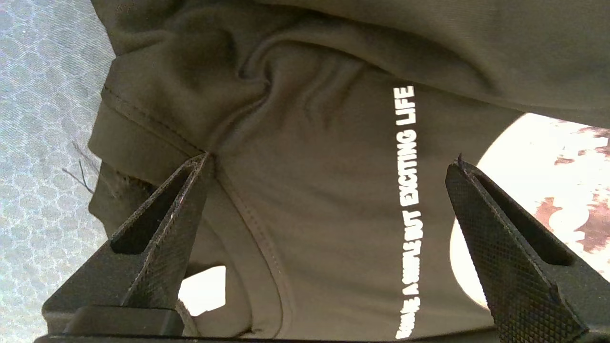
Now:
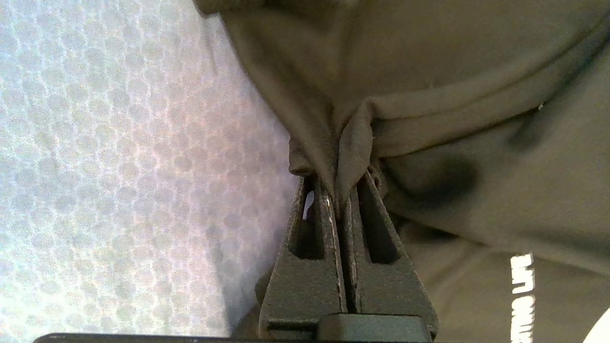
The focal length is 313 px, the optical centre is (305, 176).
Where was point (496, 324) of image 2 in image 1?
[379, 175]
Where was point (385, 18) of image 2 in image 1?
out of view
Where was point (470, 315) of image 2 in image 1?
[351, 166]
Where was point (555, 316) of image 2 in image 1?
[437, 165]
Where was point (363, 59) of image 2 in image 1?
out of view
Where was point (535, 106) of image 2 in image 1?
out of view
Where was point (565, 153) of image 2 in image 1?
out of view
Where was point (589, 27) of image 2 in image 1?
out of view
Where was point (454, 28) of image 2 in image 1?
out of view
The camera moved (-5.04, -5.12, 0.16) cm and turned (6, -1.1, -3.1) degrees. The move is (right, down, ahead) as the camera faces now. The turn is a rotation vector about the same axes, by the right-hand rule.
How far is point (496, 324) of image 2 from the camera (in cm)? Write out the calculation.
Match in image 1: (379, 175)
Lens distortion: small
Corrected for the turn = (379, 175) rotated by (-6, 1.1, 3.1) degrees = (385, 212)
Shift in y = 212 − 324 = -112 px
Pixels from centre = 212 − 176 = 36 px
Depth = (focal length × move down − pixels from centre × move ahead) ÷ shift = (313 × (-5.12) − 36 × 0.16) ÷ (-112) = (-1602.56 − 5.76) ÷ (-112) = -1608.32 ÷ (-112) = 14.4 cm
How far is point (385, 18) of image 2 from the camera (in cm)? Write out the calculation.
Match in image 1: out of view, so can't triangulate
Depth ≈ 11.5 cm
